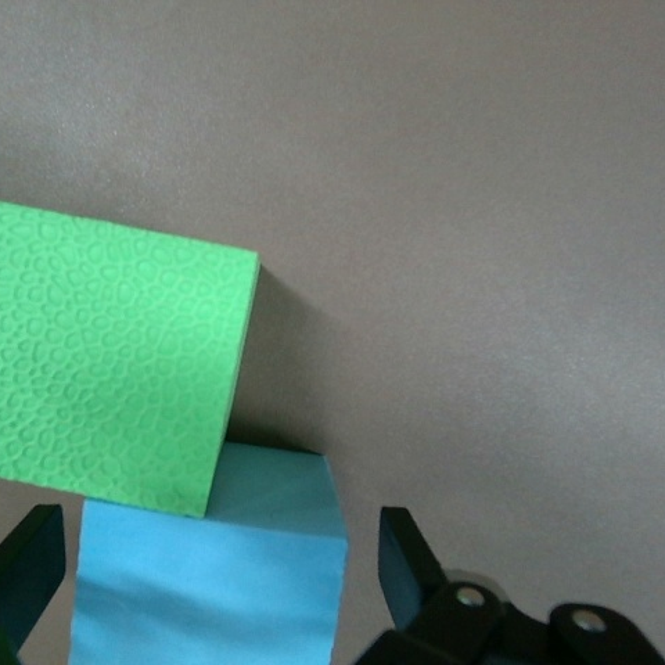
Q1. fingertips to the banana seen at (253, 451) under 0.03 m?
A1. This photo doesn't show any banana.

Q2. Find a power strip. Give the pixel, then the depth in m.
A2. I can't spot any power strip.

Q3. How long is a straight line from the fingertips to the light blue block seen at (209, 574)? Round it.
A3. I'd put it at 0.04 m.

